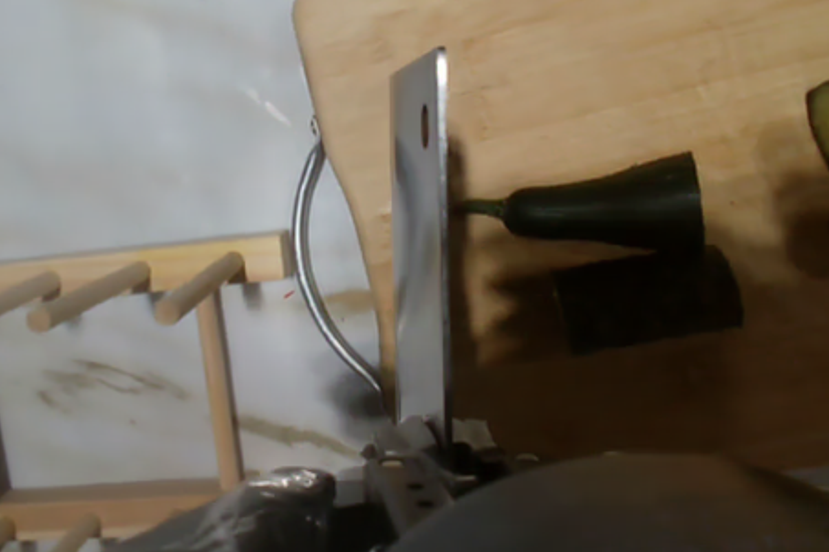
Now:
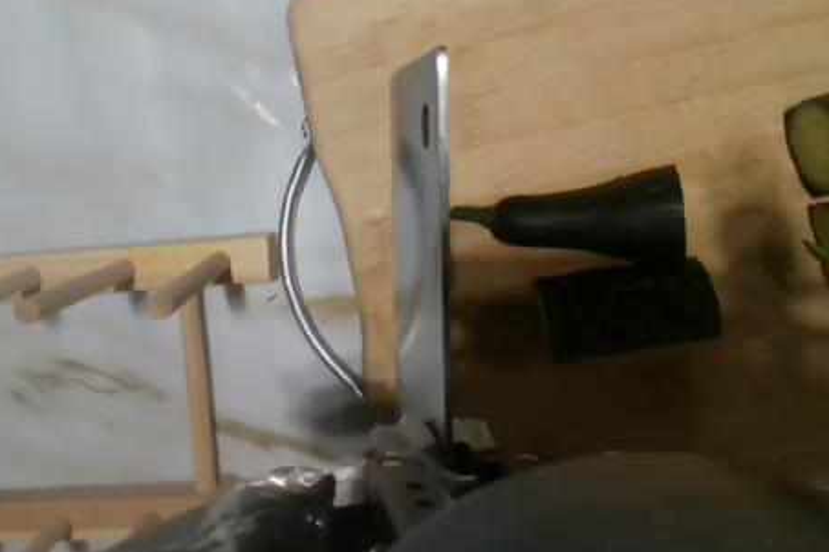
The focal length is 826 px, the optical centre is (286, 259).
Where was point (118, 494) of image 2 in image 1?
[143, 491]
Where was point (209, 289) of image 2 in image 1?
[225, 288]
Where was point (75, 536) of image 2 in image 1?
[105, 533]
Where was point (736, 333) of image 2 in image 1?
[761, 320]
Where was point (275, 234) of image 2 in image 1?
[288, 232]
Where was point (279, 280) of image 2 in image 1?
[294, 277]
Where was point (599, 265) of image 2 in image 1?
[614, 256]
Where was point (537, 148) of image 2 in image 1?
[550, 139]
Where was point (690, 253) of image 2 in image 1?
[709, 241]
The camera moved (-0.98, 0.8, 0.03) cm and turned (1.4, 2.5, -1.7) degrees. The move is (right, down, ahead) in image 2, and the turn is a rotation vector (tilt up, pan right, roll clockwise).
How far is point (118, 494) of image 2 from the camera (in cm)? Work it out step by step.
Same point in image 1: (143, 491)
Lens distortion: small
Without the rotation = (143, 491) rotated by (-1.4, -2.5, 1.7) degrees = (97, 510)
Disparity in x = 97 − 118 = -21 px
Pixels from centre = 97 − 286 = -189 px
Depth = (focal length × move right − pixels from centre × move ahead) ÷ disparity = (826 × (-0.98) − (-189) × 0.03) ÷ (-21) = (-809.48 − (-5.67)) ÷ (-21) = -803.81 ÷ (-21) = 38.3 cm
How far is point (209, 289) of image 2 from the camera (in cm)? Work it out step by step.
Same point in image 1: (225, 288)
Lens distortion: small
Without the rotation = (225, 288) rotated by (-1.4, -2.5, 1.7) degrees = (187, 306)
Disparity in x = 187 − 209 = -22 px
Pixels from centre = 187 − 286 = -99 px
Depth = (focal length × move right − pixels from centre × move ahead) ÷ disparity = (826 × (-0.98) − (-99) × 0.03) ÷ (-22) = (-809.48 − (-2.97)) ÷ (-22) = -806.51 ÷ (-22) = 36.7 cm
